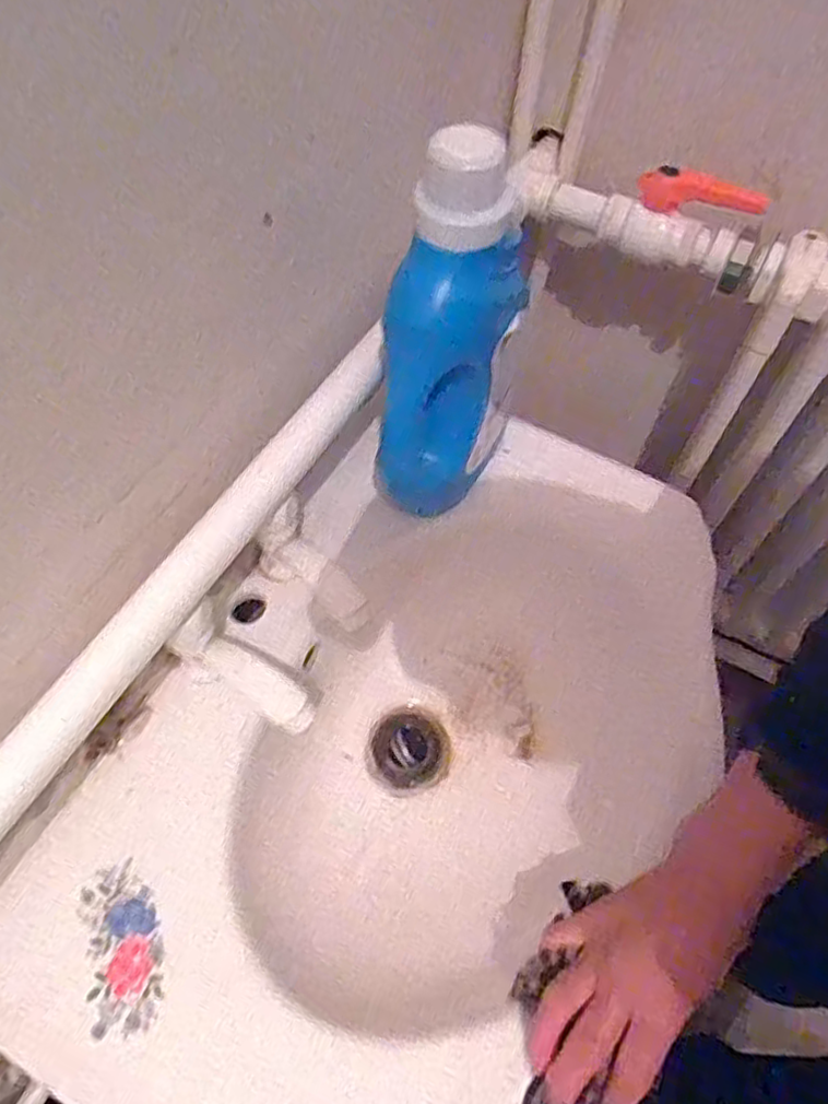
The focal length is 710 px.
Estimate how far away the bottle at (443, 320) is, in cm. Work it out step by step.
Endpoints: (489, 128), (411, 515)
Physical size ≈ 27.6 cm
Size in pixels = √((489 - 411)² + (515 - 128)²) = 395 px
Depth = focal length · physical size / size in pixels = 710 · 27.6 / 395 = 49.6 cm
